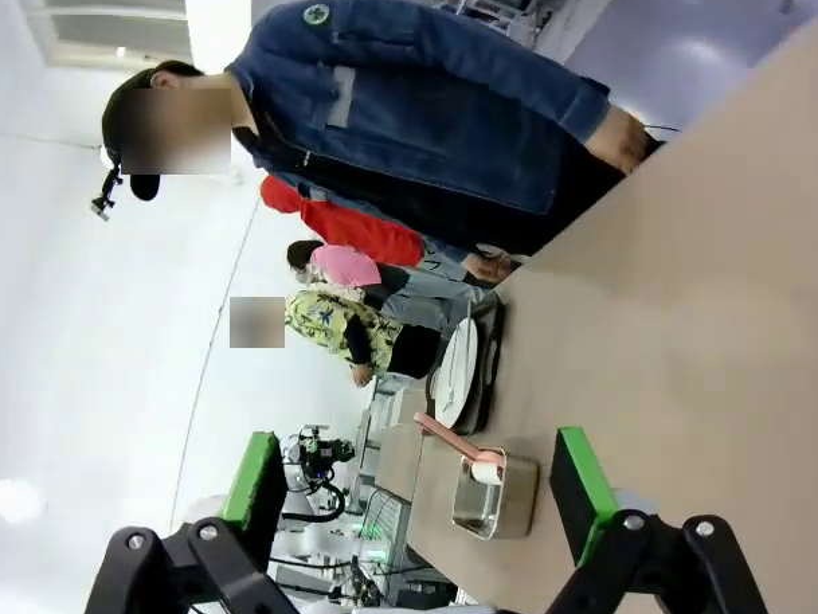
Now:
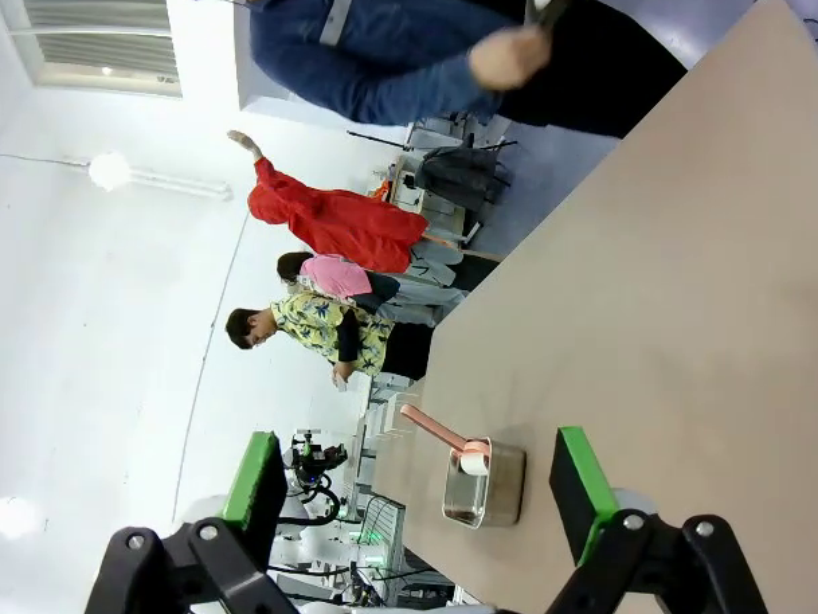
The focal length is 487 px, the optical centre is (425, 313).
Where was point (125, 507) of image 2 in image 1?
[126, 490]
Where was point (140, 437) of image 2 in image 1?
[143, 420]
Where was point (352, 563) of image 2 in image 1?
[354, 557]
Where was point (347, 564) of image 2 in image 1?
[348, 558]
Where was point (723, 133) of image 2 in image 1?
[760, 157]
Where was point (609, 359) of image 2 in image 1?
[631, 378]
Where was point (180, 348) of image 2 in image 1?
[187, 333]
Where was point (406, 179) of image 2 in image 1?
hidden
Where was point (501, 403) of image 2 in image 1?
[515, 412]
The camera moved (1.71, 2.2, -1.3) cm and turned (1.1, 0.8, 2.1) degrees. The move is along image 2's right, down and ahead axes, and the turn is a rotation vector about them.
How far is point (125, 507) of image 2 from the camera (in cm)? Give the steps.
Match in image 1: (126, 490)
Lens distortion: too large to triangulate
Depth: about 373.6 cm
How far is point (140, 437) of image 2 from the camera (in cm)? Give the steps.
Match in image 1: (143, 420)
Lens distortion: too large to triangulate
Depth: about 392.8 cm
